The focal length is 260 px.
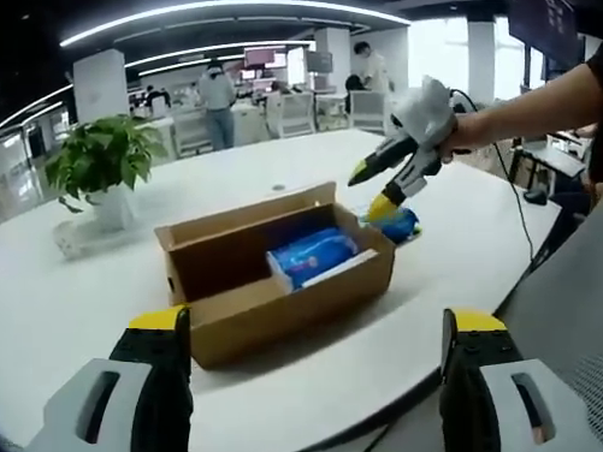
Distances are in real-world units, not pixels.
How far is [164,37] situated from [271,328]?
667.1cm

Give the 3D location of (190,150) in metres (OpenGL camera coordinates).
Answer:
(-1.493, 0.979, -3.096)

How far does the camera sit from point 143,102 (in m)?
4.925

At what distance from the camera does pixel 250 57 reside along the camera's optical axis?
2937mm

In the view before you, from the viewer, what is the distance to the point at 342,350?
11.66 inches

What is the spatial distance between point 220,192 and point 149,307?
43.7cm

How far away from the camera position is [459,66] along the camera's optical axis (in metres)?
3.950

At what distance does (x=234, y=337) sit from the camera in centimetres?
26.6

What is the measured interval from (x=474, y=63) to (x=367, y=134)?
4927 mm

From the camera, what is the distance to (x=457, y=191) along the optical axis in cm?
63.8

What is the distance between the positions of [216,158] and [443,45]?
19.500ft

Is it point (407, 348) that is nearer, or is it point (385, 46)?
point (407, 348)

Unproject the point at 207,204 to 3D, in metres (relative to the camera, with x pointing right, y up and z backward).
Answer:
(-0.256, 0.054, -0.664)

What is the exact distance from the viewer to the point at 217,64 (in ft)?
8.038

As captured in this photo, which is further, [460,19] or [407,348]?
[460,19]

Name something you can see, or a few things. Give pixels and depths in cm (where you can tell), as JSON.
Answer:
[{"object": "black cable", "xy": [521, 218]}, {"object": "round white table", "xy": [49, 298]}, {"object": "open brown shoe box", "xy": [232, 321], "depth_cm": 25.3}, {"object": "potted green plant", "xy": [104, 159], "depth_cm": 45.5}, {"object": "blue soft pack", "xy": [312, 255], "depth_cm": 36.5}]

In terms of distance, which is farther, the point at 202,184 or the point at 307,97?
the point at 307,97

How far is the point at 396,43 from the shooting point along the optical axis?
16.370ft
